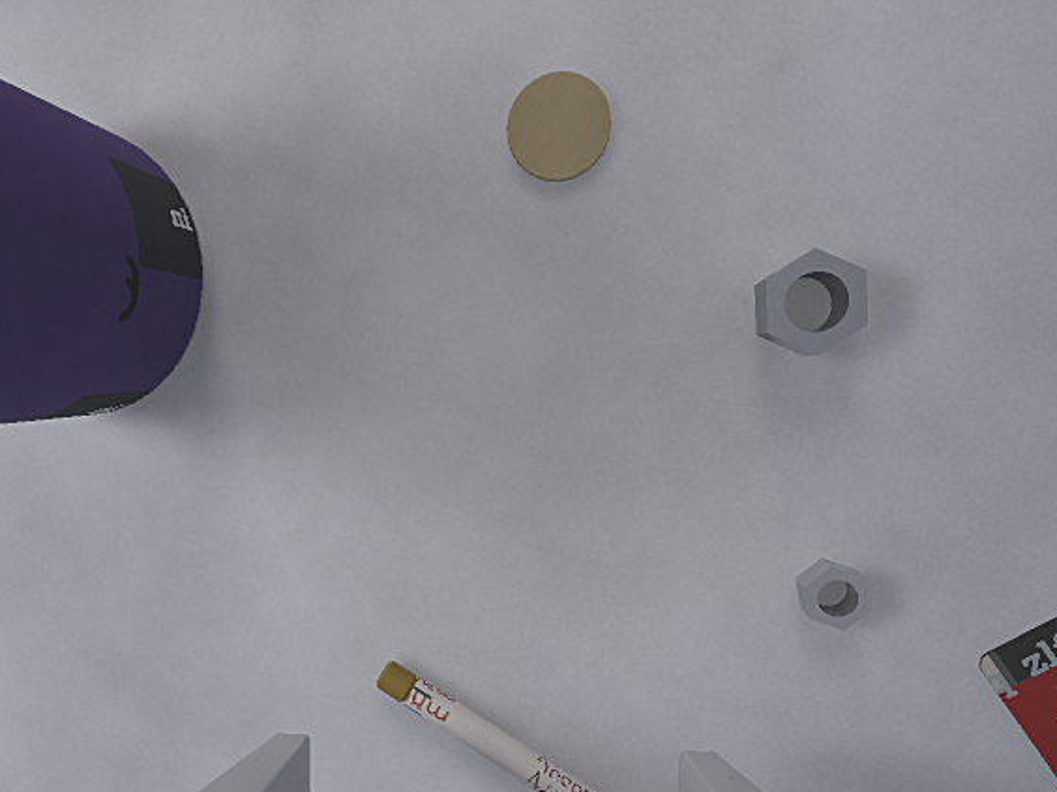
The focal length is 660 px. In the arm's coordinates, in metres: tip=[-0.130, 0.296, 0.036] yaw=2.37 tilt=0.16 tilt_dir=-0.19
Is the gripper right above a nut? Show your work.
Nut: at (846, 607)
Going straight down, the gripper lands at: (507, 709)
Offset right in the picture ≈ 0.075 m
Offset up in the picture ≈ 0.034 m
Picture right, in the arm's axes = (cos(yaw), sin(yaw)) = (cos(2.37), sin(2.37)) = (-0.717, 0.697)
Picture up, in the arm's axes = (-sin(yaw), cos(yaw)) = (-0.697, -0.717)
Move = offset right * picture right + offset up * picture up = 0.075 * (-0.717, 0.697) + 0.034 * (-0.697, -0.717) = (-0.077, 0.028) m
Goal = tip + move = (-0.130, 0.296) + (-0.077, 0.028) = (-0.207, 0.324) m
Length of the move = sqrt((-0.077)^2 + 0.028^2) = 0.082 m
Lined up (within 0.02 m)? 0.082 >= 0.02, so no
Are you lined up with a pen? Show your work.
Pen: at (523, 762)
Going straight down, the gripper lands at: (507, 709)
Offset right in the picture ≈ 0.005 m
Offset up in the picture ≈ -0.009 m
Picture right, in the arm's axes = (cos(yaw), sin(yaw)) = (cos(2.37), sin(2.37)) = (-0.717, 0.697)
Picture up, in the arm's axes = (-sin(yaw), cos(yaw)) = (-0.697, -0.717)
Move = offset right * picture right + offset up * picture up = 0.005 * (-0.717, 0.697) + (-0.009) * (-0.697, -0.717) = (0.003, 0.010) m
Goal = tip + move = (-0.130, 0.296) + (0.003, 0.010) = (-0.127, 0.306) m
Length of the move = sqrt(0.003^2 + 0.010^2) = 0.010 m
Lined up (within 0.02 m)? 0.010 < 0.02, so yes
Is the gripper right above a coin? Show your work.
Coin: at (559, 126)
Going straight down, the gripper lands at: (507, 709)
Offset right in the picture ≈ 0.009 m
Offset up in the picture ≈ 0.141 m
Picture right, in the arm's axes = (cos(yaw), sin(yaw)) = (cos(2.37), sin(2.37)) = (-0.717, 0.697)
Picture up, in the arm's axes = (-sin(yaw), cos(yaw)) = (-0.697, -0.717)
Move = offset right * picture right + offset up * picture up = 0.009 * (-0.717, 0.697) + 0.141 * (-0.697, -0.717) = (-0.105, -0.095) m
Goal = tip + move = (-0.130, 0.296) + (-0.105, -0.095) = (-0.235, 0.201) m
Length of the move = sqrt((-0.105)^2 + (-0.095)^2) = 0.142 m
Lined up (within 0.02 m)? 0.142 >= 0.02, so no
